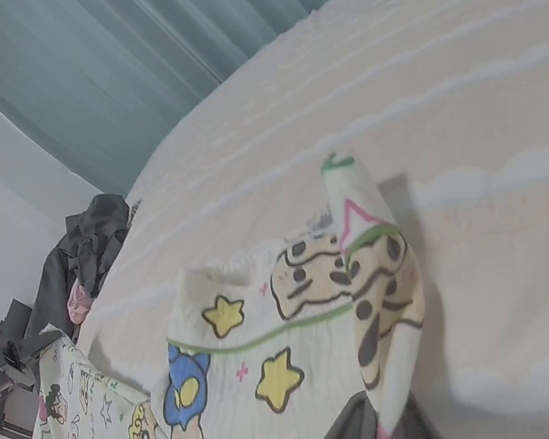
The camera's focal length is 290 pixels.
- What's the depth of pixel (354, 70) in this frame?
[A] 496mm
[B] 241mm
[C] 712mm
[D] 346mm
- [B]
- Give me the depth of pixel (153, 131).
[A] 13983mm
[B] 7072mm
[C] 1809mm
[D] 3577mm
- [C]
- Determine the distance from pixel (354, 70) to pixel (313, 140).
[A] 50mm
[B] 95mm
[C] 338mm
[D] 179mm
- [B]
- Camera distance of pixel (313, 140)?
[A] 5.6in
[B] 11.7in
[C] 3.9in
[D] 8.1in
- [D]
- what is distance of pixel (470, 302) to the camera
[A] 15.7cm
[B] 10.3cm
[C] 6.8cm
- [C]
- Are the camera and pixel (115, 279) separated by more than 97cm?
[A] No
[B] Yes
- [A]
